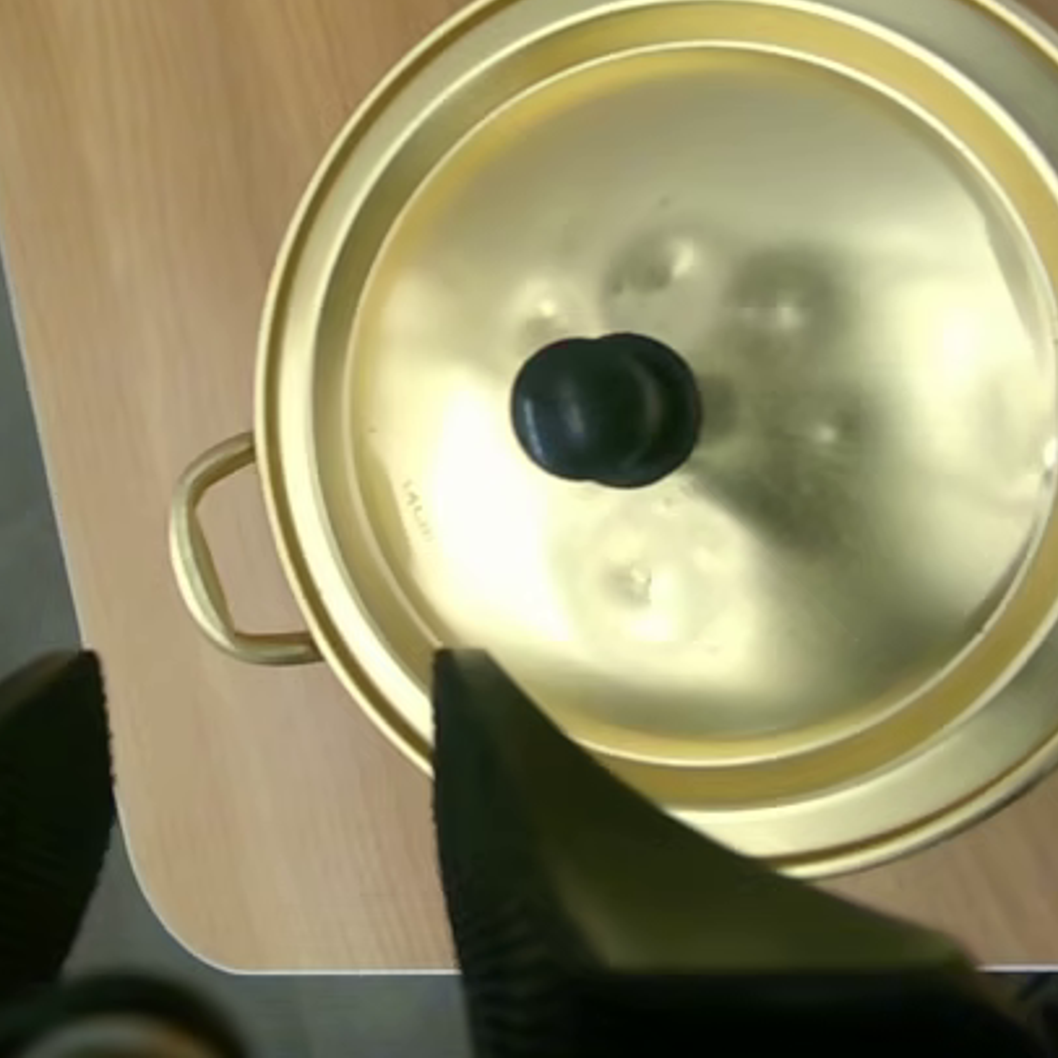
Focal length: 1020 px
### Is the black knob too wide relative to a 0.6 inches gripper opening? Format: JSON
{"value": true}

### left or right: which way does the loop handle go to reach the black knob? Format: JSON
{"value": "right"}

